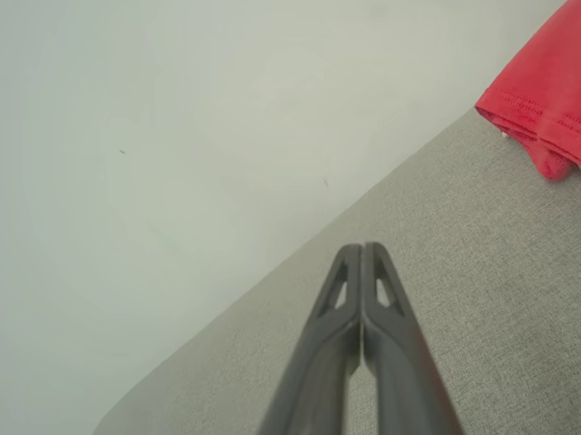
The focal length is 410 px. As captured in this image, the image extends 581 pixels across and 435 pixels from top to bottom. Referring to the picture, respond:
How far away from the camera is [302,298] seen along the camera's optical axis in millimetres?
390

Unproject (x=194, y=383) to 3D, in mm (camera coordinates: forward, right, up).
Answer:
(453, -101, -177)

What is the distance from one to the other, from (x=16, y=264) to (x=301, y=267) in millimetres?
583

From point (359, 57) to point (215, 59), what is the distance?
0.192 meters

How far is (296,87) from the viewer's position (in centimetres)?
59.1

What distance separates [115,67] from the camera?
617 mm

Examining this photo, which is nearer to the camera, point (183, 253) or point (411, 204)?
point (411, 204)

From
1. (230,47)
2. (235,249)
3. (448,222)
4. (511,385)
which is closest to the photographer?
(511,385)

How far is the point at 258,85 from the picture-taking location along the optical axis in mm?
598

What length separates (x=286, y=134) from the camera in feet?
2.045

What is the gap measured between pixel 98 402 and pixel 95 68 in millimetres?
690

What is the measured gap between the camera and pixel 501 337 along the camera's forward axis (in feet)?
0.636

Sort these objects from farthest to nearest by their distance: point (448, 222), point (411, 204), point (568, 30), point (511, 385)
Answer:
1. point (411, 204)
2. point (448, 222)
3. point (568, 30)
4. point (511, 385)

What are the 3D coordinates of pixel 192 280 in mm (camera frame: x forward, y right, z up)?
(761, -167, -111)

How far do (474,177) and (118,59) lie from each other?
508 millimetres

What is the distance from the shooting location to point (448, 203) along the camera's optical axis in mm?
314

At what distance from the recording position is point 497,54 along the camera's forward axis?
0.529m

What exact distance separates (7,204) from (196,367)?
46.0 cm

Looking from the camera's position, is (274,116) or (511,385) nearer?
(511,385)

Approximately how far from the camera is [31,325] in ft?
2.804

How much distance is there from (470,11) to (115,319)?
30.81 inches

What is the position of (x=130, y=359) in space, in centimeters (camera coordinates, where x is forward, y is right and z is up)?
(86.6, -31.2, -28.2)

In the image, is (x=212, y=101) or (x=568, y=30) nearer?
(x=568, y=30)
